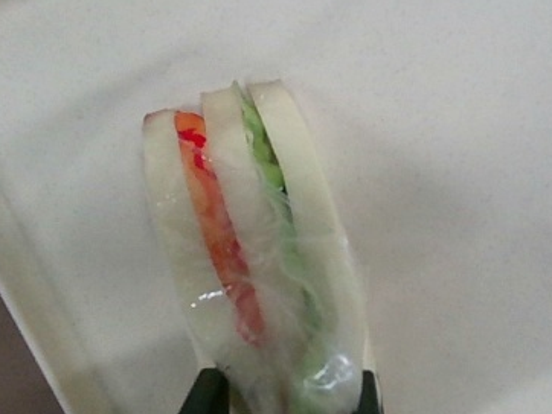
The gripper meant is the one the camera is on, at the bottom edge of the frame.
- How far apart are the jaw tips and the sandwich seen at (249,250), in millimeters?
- 44 mm
